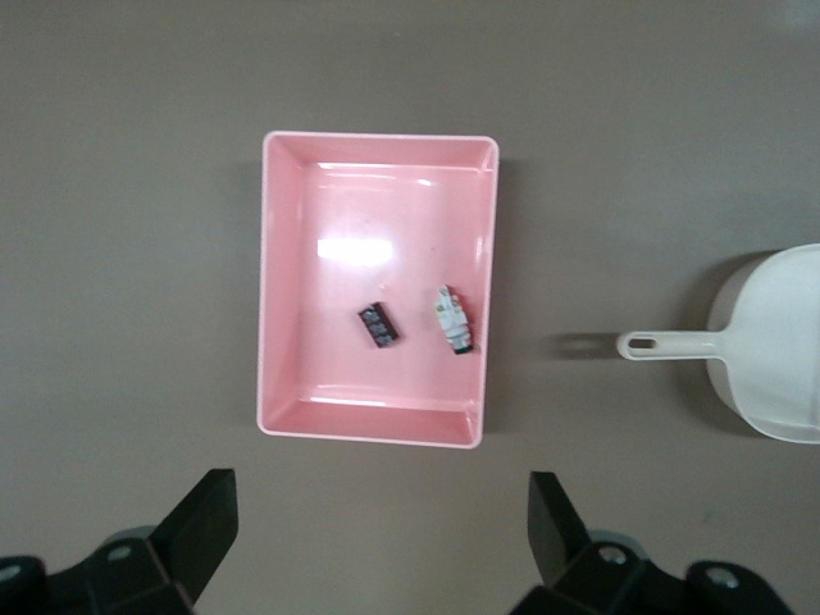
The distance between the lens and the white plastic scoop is 58.9 cm.
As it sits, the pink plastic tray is 8.9 cm tall.
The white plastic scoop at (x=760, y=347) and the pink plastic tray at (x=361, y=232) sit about 49.9 cm from each other.
